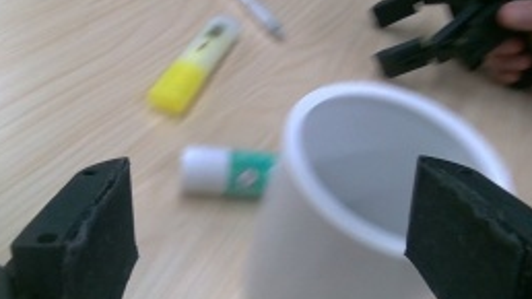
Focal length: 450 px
Could you tell me whether the yellow highlighter would fit into a gap 0.06 m wide? Write 1 for yes and 0 for no. 1
Is the yellow highlighter nearer the camera than the cup, or is it the reverse? Use a full sentence. The nearer to the camera, of the yellow highlighter and the cup, is the cup.
